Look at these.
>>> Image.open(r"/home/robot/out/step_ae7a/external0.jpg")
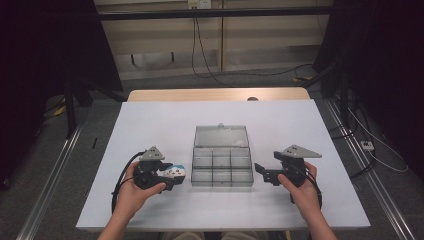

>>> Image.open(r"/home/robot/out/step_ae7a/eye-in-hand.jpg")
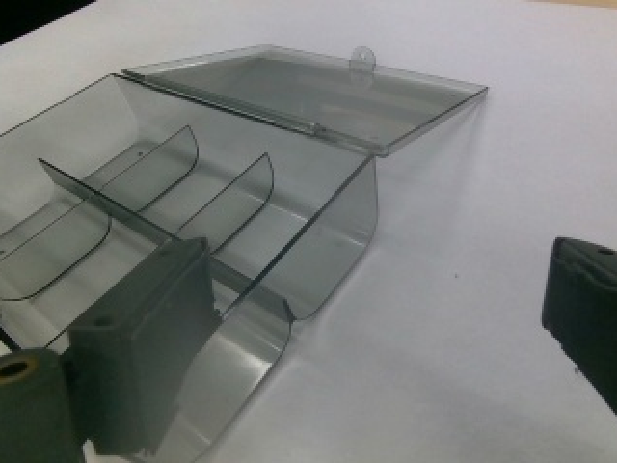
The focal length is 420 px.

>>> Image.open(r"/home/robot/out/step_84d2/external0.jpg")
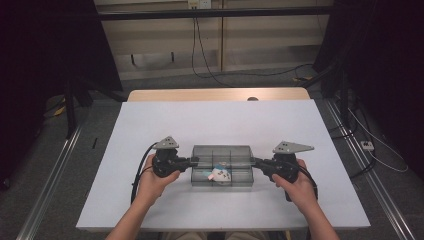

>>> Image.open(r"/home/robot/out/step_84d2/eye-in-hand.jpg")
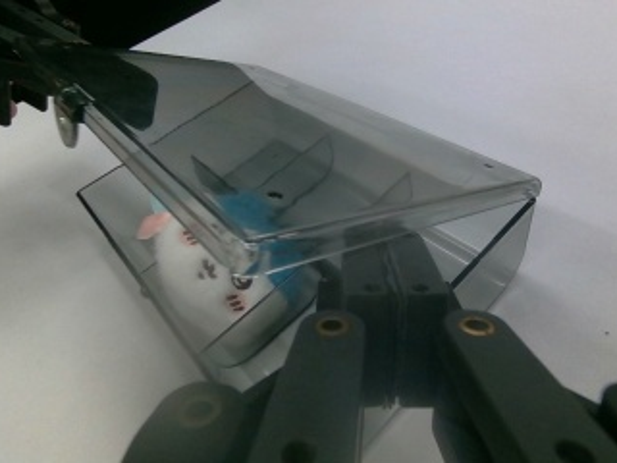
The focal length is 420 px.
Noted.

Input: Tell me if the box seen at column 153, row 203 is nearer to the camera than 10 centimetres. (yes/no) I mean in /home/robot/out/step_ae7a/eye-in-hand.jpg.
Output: no
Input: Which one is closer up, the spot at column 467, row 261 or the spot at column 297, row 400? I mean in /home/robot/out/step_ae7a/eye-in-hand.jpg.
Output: Pretty sure it's the spot at column 297, row 400.
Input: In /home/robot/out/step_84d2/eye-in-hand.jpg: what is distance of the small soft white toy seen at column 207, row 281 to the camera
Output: It's 16.9 centimetres away.
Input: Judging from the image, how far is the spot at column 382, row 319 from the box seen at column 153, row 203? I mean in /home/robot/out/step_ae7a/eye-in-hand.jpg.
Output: 14.1 centimetres or so.
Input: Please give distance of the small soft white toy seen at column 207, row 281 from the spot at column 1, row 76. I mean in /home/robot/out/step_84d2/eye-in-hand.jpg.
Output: 15.1 centimetres
